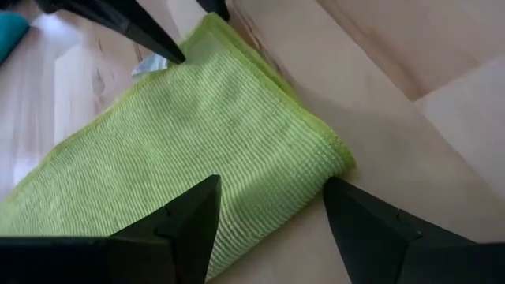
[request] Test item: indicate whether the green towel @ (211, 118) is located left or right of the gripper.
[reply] Left, that's it.
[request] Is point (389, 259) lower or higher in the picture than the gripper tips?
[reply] Point (389, 259) is lower in the picture.
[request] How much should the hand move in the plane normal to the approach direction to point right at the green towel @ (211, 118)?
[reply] It's 3.4 centimeters to the left and 2.0 centimeters up in the gripper's frame.
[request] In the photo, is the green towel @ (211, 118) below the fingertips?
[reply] No.
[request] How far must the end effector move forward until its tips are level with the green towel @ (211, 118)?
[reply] Close to 4.2 centimeters.
